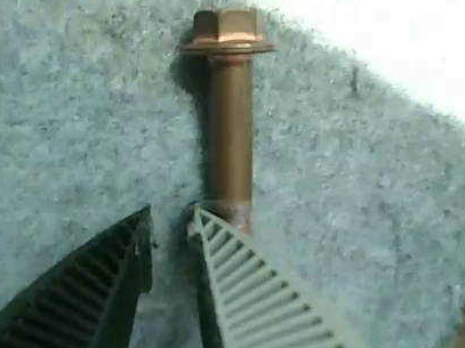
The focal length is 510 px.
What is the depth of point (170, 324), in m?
0.122
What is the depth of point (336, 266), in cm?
13.8
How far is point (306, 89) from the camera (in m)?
0.132
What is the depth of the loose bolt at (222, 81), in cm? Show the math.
Real span ≈ 4.3 cm
Endpoints: (208, 192), (232, 9)
Apparent span = √((232 - 208)² + (192 - 9)²) = 185 px
Distance from the camera = focal length × real span / apparent span = 510 × 4.3 / 185 = 11.9 cm
